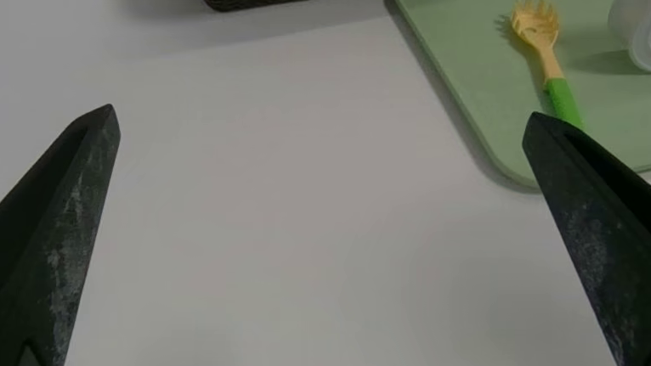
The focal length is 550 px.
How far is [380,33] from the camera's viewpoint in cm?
49.0

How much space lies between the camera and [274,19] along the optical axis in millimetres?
505

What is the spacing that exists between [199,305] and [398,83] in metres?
0.237

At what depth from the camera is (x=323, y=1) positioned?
1.710 ft

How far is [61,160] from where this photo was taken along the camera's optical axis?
98 millimetres

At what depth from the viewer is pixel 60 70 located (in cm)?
46.4

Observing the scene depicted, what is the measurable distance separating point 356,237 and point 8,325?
0.300 m

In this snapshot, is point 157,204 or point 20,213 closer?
point 20,213

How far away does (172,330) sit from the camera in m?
0.323

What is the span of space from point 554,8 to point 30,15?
1.625 ft

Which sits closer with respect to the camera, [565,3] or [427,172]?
[427,172]

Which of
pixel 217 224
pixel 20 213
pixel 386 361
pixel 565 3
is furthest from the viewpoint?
pixel 565 3

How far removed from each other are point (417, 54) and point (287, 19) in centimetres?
12.6

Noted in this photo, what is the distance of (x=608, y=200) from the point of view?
3.91 inches

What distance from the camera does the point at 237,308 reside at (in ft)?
1.088

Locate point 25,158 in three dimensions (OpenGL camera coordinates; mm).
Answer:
(-231, 19, -403)

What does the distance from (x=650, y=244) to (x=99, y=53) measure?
0.481 metres

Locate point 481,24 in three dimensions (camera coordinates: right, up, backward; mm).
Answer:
(138, 143, -493)

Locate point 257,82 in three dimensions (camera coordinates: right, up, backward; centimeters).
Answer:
(-5.7, 8.4, -45.1)

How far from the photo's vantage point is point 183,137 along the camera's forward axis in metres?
0.416

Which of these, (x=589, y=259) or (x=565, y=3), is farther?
(x=565, y=3)

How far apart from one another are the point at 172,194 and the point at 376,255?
148mm

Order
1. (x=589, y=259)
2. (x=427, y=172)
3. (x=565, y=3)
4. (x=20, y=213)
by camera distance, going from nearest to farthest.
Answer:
1. (x=20, y=213)
2. (x=589, y=259)
3. (x=427, y=172)
4. (x=565, y=3)
